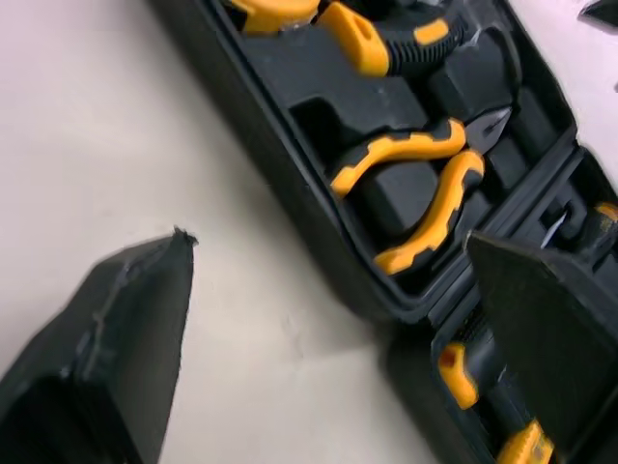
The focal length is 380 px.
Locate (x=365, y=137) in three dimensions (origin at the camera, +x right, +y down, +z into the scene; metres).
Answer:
(0.024, -0.039, 0.159)

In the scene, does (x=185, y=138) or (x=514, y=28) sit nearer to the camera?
(x=185, y=138)

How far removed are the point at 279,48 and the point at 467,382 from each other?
0.486 feet

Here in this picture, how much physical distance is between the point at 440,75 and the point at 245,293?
15.4 cm

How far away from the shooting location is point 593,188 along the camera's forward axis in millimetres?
241

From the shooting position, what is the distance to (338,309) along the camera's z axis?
0.145 metres

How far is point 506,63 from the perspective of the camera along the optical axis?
22.9 centimetres

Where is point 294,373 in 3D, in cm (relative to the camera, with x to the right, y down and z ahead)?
(-0.5, 5.0, 13.2)

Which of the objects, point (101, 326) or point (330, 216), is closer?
point (101, 326)

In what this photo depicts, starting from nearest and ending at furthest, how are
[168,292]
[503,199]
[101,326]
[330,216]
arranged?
[101,326] < [168,292] < [330,216] < [503,199]

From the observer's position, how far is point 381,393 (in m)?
0.146

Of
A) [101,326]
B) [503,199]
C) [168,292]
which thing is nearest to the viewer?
[101,326]

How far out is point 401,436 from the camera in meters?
0.145

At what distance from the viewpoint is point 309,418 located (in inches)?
5.13

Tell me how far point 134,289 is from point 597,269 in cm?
24.8

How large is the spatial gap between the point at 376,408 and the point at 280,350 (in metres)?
0.046

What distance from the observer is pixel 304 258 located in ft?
0.471

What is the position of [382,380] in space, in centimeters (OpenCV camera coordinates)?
(2.9, 5.9, 14.8)

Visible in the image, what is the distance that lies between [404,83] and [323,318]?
0.118 m

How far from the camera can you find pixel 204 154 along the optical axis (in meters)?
0.135

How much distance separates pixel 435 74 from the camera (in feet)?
0.654

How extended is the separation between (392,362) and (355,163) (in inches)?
3.17

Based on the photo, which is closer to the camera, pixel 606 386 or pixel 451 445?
pixel 606 386
